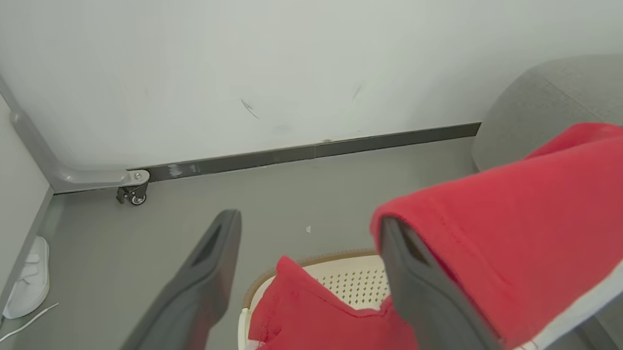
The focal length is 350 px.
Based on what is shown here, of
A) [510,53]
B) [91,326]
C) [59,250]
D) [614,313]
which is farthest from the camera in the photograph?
[510,53]

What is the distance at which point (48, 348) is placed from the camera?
0.564 meters

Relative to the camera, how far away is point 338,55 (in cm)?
73.5

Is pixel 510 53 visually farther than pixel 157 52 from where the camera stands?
Yes

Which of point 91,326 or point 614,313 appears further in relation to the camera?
point 91,326

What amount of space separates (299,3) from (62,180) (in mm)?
602

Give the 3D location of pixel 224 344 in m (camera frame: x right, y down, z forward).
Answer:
(-0.145, 0.284, 0.577)

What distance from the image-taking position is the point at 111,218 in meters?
0.765

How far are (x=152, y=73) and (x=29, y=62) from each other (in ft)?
0.677

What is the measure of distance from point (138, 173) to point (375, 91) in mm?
575

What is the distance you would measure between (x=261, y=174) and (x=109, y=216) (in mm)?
356

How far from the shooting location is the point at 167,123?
0.752 m

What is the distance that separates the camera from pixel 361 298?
1.955ft

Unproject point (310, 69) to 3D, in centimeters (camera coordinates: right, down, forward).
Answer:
(-0.1, -22.6, 74.2)

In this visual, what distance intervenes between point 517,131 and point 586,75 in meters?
0.142

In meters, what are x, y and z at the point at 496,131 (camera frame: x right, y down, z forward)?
(0.357, -0.083, 0.656)

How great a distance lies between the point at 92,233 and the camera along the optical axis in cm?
73.4

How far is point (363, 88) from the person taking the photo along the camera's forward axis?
805 mm

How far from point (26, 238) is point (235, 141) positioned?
445 mm

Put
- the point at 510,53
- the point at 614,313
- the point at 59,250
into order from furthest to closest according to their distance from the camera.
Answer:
the point at 510,53 → the point at 59,250 → the point at 614,313

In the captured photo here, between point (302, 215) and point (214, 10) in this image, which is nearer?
point (214, 10)

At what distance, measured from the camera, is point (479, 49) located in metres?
0.802

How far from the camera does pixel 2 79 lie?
60.1 centimetres
